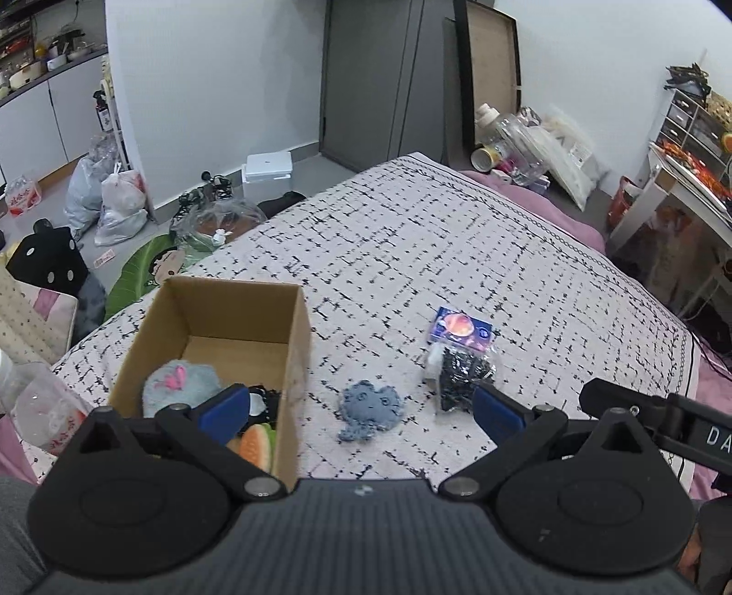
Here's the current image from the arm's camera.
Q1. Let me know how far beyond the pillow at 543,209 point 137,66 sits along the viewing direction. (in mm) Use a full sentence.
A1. The depth of point 137,66 minus the depth of the pillow at 543,209 comes out to 127 mm.

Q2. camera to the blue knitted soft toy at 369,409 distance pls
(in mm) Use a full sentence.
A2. Relative to the camera, the blue knitted soft toy at 369,409 sits at a depth of 317 mm.

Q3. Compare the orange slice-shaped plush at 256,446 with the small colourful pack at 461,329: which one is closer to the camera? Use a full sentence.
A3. In this photo, of the orange slice-shaped plush at 256,446 and the small colourful pack at 461,329, the one closer to the camera is the orange slice-shaped plush.

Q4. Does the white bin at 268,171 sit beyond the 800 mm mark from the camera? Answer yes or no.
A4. Yes.

